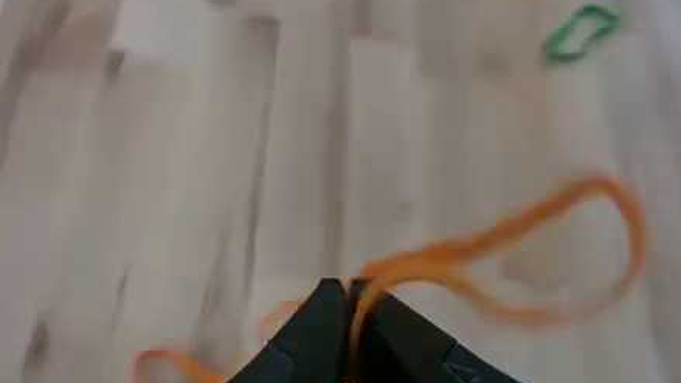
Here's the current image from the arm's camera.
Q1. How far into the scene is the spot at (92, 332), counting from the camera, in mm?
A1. roughly 201 millimeters

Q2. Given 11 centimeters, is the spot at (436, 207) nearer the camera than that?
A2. no

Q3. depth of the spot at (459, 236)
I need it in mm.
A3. roughly 274 millimeters

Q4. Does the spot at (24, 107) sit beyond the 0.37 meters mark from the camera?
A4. no

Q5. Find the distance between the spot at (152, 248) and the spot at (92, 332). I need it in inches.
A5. roughly 1.7 inches

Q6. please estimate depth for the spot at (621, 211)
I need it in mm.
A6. roughly 316 millimeters

